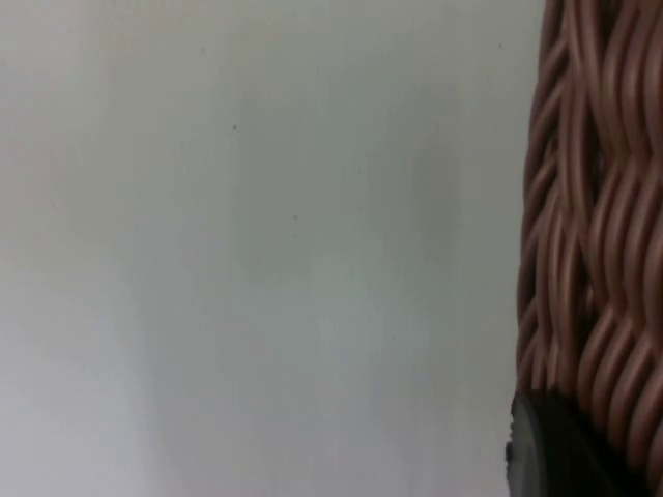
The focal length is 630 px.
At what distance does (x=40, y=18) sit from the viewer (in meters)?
0.162

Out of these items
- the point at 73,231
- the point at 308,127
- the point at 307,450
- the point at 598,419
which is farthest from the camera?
the point at 307,450

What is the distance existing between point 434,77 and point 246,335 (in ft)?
0.341

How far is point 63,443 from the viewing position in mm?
184

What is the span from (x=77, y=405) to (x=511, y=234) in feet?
0.508

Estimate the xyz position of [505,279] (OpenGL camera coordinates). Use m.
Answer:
(0.062, -0.007, -0.235)

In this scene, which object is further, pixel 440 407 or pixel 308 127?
pixel 440 407

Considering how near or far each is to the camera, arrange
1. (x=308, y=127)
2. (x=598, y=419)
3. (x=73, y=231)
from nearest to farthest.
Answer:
(x=598, y=419)
(x=73, y=231)
(x=308, y=127)

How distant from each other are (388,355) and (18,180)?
12.7 centimetres

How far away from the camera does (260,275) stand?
0.198 meters

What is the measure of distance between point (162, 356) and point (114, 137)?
6.5 cm

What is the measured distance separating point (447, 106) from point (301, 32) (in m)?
0.055

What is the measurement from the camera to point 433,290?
224 mm

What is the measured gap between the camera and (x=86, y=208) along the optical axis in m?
0.175

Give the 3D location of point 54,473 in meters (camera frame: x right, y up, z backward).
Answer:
(-0.081, -0.062, -0.185)

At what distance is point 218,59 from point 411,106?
6.4 centimetres

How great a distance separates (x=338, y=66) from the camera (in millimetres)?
195

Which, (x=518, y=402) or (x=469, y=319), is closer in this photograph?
(x=518, y=402)

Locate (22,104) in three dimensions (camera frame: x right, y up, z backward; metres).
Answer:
(-0.080, 0.040, -0.164)

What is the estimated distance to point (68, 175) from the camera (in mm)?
172

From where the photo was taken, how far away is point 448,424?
0.238 meters

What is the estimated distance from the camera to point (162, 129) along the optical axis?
0.586 ft
